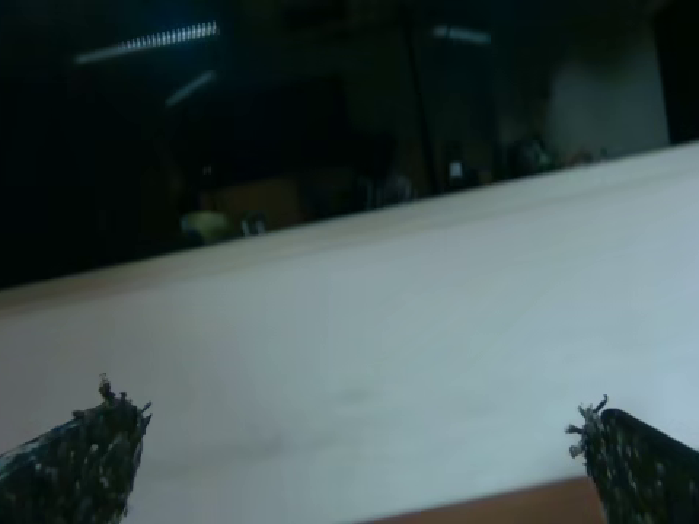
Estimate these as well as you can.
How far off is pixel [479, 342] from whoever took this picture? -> About 22.9 inches
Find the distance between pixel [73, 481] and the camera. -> About 3.0 inches
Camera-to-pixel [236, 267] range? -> About 22.8 inches
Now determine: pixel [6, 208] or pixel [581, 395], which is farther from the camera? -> Pixel [6, 208]
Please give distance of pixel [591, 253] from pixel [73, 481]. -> About 23.5 inches
